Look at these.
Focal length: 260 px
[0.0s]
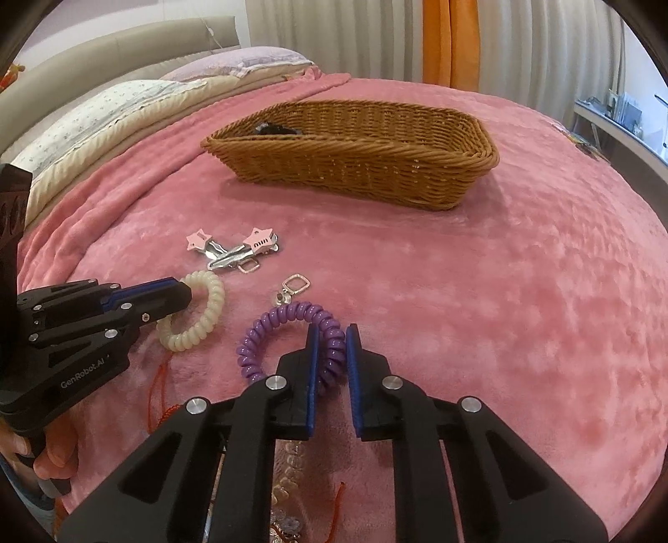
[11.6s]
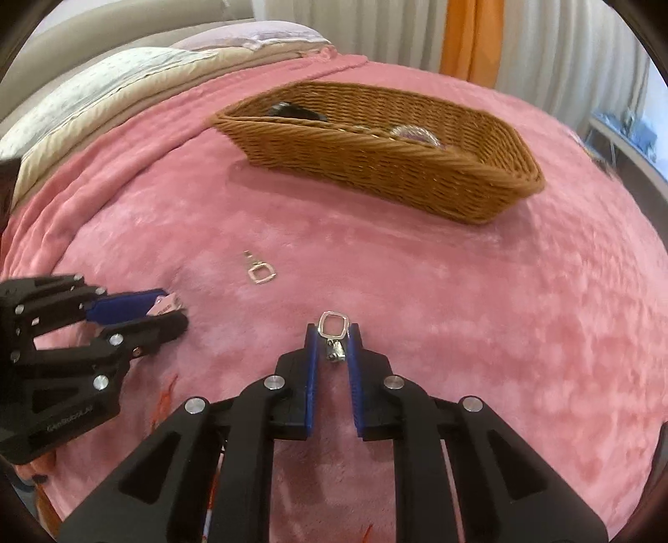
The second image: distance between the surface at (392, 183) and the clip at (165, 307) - 17.7 cm
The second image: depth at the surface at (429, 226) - 17.8 cm
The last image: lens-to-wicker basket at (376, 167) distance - 17.4 cm
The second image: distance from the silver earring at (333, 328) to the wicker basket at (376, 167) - 11.8 cm
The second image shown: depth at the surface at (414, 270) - 15.2 cm
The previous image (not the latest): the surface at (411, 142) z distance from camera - 29.1 cm
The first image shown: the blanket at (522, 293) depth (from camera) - 13.6 cm
